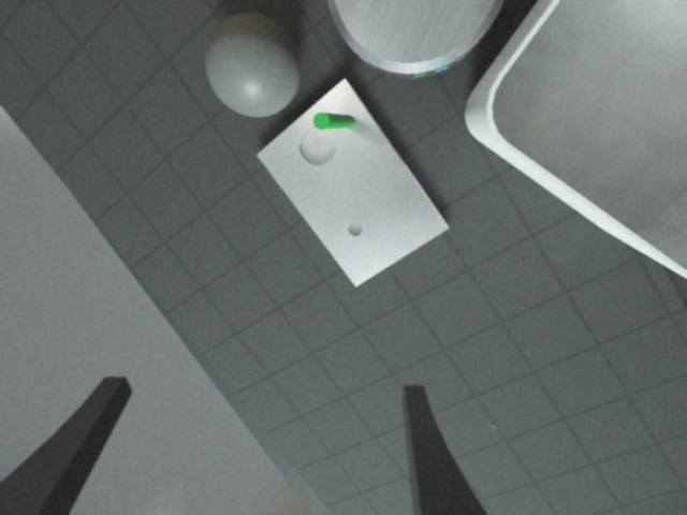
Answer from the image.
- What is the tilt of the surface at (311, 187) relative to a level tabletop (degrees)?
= 0
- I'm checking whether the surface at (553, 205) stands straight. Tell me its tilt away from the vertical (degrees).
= 90
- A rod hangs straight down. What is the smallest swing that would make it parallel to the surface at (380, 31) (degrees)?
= 90
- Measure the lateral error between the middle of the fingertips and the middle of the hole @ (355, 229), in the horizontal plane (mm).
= 5
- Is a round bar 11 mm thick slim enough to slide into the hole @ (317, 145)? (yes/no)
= yes
